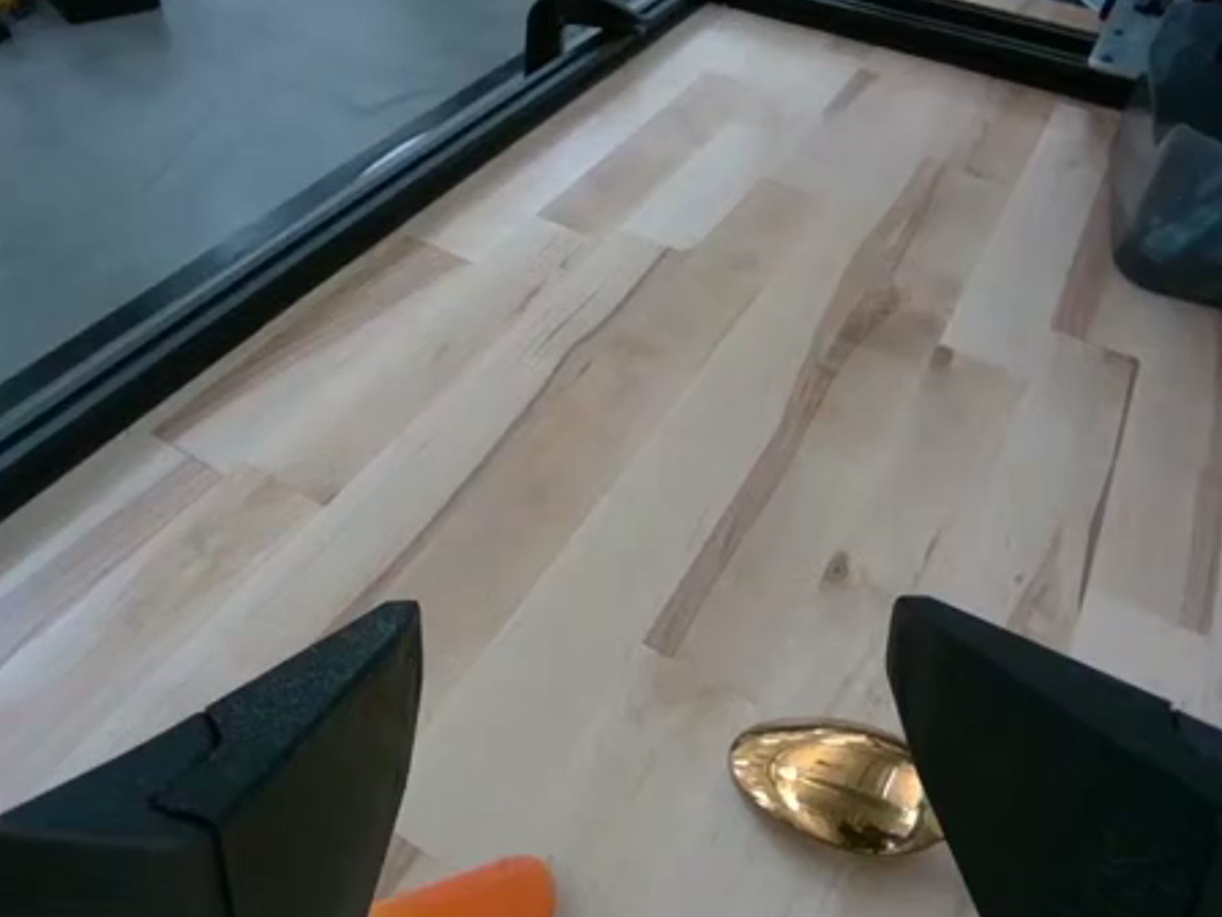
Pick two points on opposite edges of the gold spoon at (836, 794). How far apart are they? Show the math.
Real span ≈ 3.8 cm
Edge pixels: (822, 838), (859, 727)
Span in the image = sqrt((859 - 822)^2 + (838 - 727)^2) = 117 px
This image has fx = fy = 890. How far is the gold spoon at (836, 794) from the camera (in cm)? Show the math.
Depth = focal length * real span / span in the image = 890 * 3.8 / 117 = 28.9 cm
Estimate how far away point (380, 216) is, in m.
0.460
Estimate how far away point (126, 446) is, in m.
0.362
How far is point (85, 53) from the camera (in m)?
2.658
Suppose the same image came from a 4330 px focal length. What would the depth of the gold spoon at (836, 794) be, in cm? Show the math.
Depth = focal length * real span / span in the image = 4330 * 3.8 / 117 = 140.6 cm
